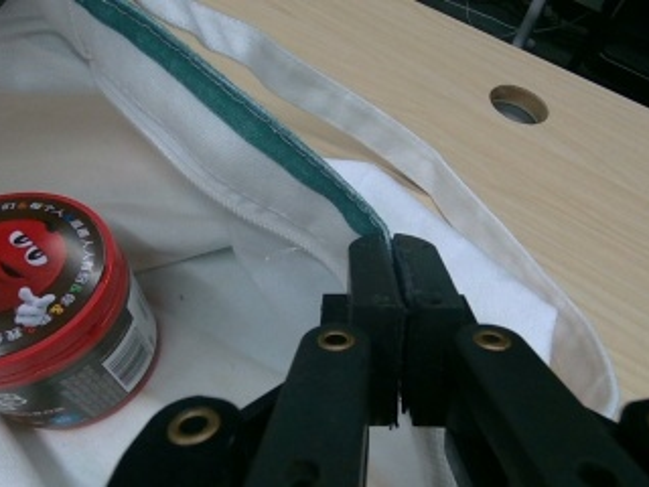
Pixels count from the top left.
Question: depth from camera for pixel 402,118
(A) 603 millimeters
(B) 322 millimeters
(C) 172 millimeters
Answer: (B)

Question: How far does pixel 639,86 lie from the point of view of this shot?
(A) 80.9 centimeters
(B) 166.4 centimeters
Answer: (A)

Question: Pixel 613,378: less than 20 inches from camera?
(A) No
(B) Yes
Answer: (B)

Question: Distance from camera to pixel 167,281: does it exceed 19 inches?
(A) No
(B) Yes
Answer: (A)

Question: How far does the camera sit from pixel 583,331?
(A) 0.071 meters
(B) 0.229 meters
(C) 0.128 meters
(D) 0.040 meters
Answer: (B)

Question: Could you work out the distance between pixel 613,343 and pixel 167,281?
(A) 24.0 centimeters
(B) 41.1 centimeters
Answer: (A)

